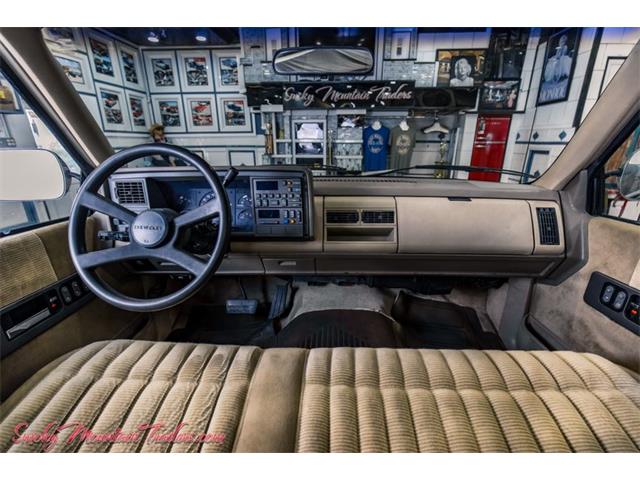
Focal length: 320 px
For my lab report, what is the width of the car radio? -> Roughly 190 millimetres
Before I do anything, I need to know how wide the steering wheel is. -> Roughly 414 millimetres
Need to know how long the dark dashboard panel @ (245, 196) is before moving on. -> Roughly 654 millimetres
